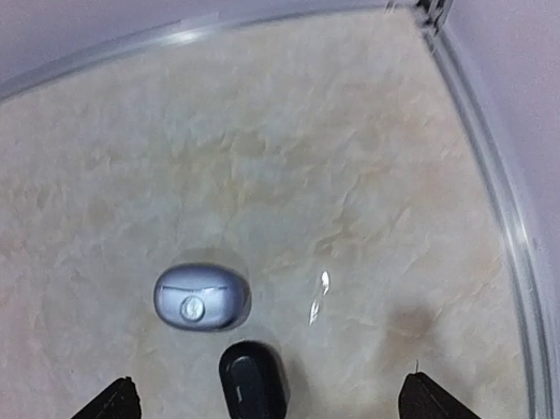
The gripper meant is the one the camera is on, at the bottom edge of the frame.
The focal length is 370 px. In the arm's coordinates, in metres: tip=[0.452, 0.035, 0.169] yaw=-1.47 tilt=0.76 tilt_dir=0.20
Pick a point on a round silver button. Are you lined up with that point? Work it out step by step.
Round silver button: at (191, 307)
Where the gripper would land if lowered straight down: (291, 357)
Error right in the picture ≈ -0.063 m
Error up in the picture ≈ 0.035 m
Picture right, in the arm's axes = (cos(yaw), sin(yaw)) = (cos(-1.47), sin(-1.47)) = (0.101, -0.995)
Picture up, in the arm's axes = (-sin(yaw), cos(yaw)) = (0.995, 0.101)
Move = error right · picture right + error up · picture up = -0.063 · (0.101, -0.995) + 0.035 · (0.995, 0.101) = (0.028, 0.066) m
New position = tip + move = (0.452, 0.035) + (0.028, 0.066) = (0.480, 0.101) m
Length of the move = √(0.028² + 0.066²) = 0.072 m
Lined up (within 0.02 m)? 0.072 ≥ 0.02, so no
